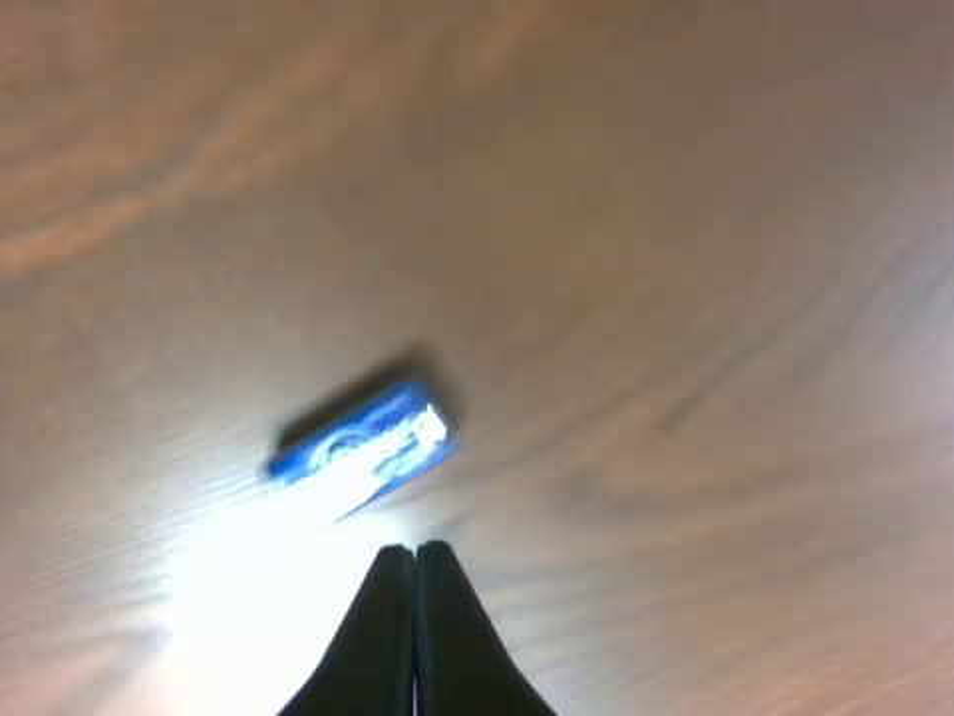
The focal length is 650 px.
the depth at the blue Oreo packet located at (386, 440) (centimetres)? 27.7 centimetres.
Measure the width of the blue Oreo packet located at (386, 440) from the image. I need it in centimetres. 3.9 centimetres.
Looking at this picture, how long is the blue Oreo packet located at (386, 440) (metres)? 0.073 metres.
